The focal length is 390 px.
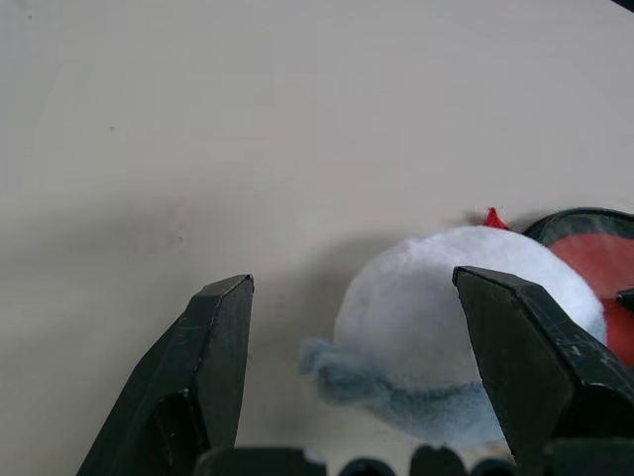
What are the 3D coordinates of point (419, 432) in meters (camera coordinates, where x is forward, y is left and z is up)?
(0.099, -0.026, -0.049)

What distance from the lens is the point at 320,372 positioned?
98mm

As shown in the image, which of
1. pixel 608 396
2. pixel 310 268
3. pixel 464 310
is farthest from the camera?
pixel 310 268

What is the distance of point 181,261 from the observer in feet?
0.492

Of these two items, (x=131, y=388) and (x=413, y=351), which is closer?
(x=131, y=388)

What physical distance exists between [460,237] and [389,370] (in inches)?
1.94

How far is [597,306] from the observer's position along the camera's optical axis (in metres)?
0.112

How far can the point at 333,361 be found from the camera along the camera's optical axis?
0.326ft

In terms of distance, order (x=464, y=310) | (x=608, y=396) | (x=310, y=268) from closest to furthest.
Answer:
(x=608, y=396) → (x=464, y=310) → (x=310, y=268)

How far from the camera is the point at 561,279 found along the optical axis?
111 mm

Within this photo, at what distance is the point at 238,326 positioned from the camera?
0.087 meters

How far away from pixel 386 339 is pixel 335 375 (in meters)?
0.018

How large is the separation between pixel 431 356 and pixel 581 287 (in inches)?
1.98

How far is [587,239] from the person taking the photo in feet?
0.653

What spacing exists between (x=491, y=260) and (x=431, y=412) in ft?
0.154

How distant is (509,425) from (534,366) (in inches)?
0.56

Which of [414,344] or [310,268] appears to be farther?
[310,268]

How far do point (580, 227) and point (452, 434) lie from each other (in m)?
0.156

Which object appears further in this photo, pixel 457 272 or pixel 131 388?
pixel 457 272

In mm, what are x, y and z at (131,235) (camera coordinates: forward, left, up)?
(153, 73, 2)

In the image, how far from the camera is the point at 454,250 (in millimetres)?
121

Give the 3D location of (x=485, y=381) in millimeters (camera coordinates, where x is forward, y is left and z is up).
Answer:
(85, -37, -31)

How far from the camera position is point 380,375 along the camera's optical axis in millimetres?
101
